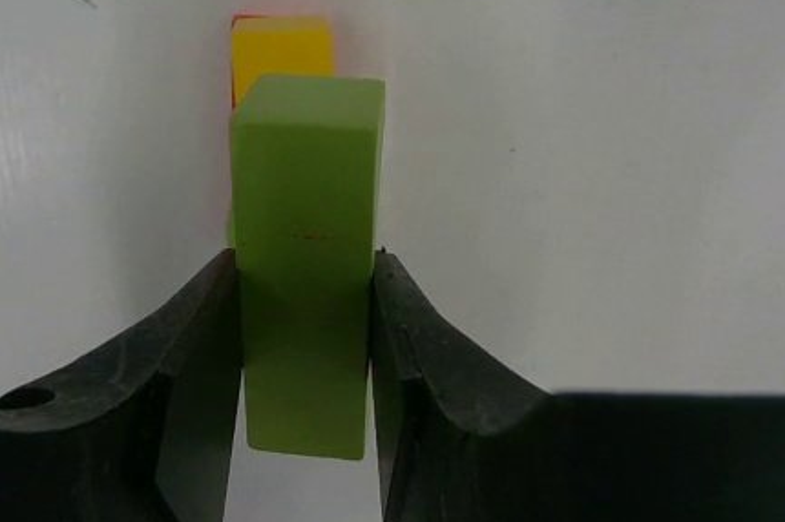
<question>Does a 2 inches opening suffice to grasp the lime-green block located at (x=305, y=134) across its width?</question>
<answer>yes</answer>
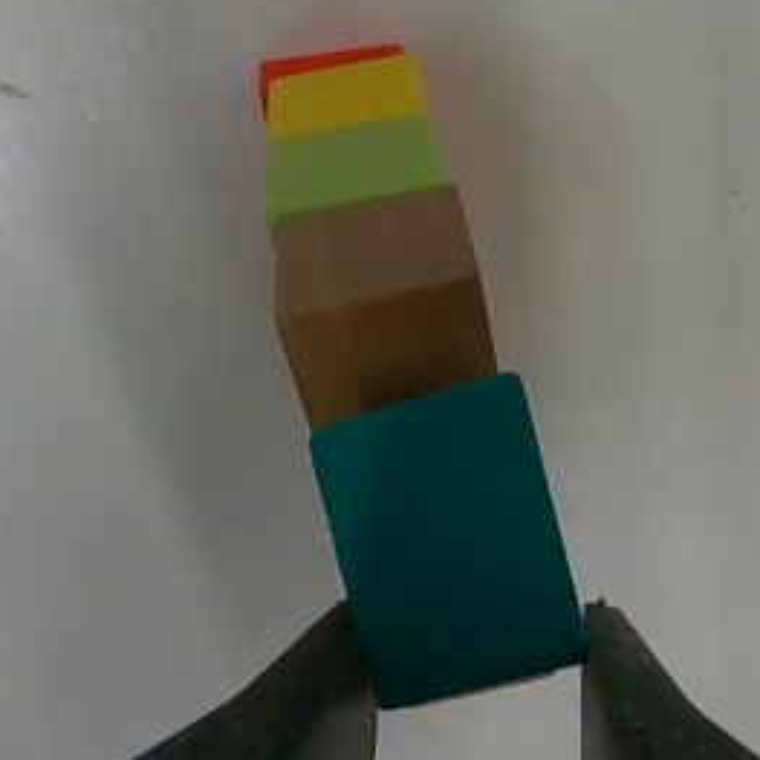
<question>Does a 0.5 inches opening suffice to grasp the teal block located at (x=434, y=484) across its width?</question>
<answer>no</answer>
